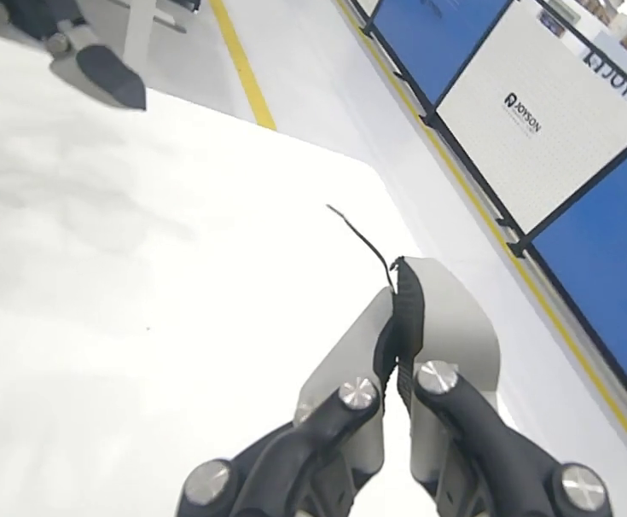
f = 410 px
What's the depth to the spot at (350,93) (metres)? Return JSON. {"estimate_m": 2.55}
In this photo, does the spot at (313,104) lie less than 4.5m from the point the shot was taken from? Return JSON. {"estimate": true}
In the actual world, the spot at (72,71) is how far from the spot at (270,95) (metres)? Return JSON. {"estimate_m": 1.91}
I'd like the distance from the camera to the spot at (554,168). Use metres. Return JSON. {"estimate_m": 2.15}
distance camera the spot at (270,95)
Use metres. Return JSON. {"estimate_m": 2.05}
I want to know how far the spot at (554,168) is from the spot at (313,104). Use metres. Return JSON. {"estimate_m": 1.47}
